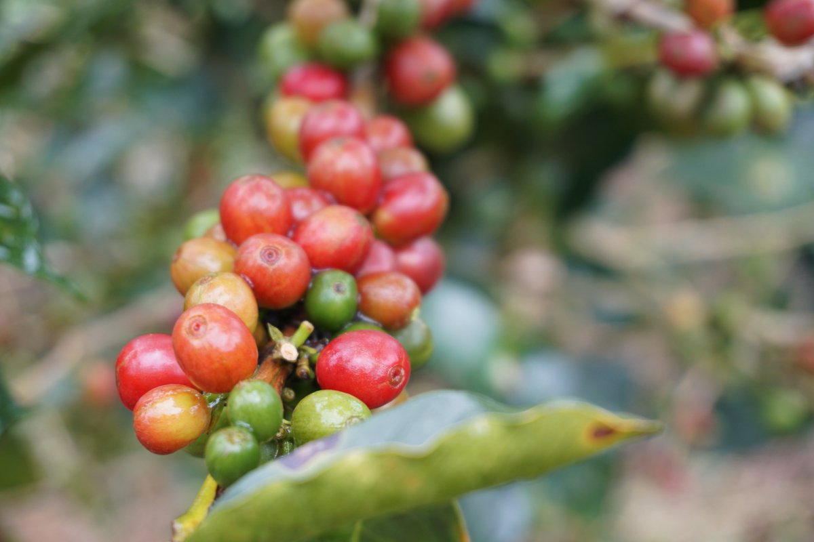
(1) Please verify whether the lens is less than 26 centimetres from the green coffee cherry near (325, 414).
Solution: Yes
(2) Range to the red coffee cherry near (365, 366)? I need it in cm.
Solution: About 16.1 centimetres
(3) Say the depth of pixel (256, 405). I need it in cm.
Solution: About 14.8 centimetres
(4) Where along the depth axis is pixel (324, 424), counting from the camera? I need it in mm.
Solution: About 152 millimetres
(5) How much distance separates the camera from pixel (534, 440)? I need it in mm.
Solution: About 142 millimetres
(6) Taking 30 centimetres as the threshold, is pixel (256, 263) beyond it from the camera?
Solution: No
